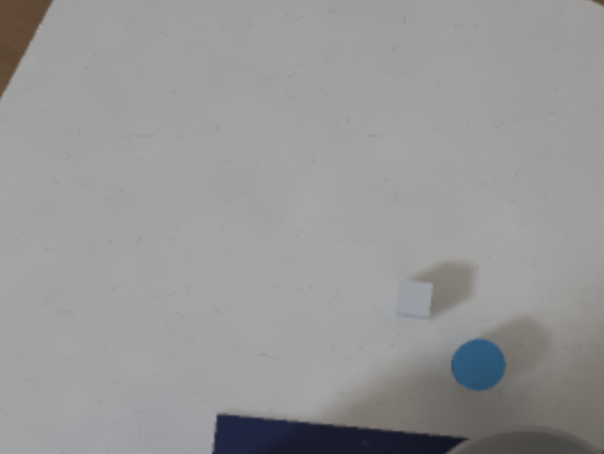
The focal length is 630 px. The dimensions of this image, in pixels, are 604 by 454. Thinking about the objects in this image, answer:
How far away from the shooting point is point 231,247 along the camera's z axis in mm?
421

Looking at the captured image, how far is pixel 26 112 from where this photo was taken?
1.524ft

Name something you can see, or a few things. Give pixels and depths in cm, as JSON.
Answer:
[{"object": "block", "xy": [413, 300], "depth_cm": 37.3}, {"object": "cylinder", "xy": [477, 366], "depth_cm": 35.5}]

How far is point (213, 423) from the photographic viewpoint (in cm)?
39.7

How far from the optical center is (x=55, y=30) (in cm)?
47.4

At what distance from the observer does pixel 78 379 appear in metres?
0.42

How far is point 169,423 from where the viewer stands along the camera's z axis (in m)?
0.40

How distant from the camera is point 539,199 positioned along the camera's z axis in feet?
1.29

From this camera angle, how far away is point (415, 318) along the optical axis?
15.35 inches
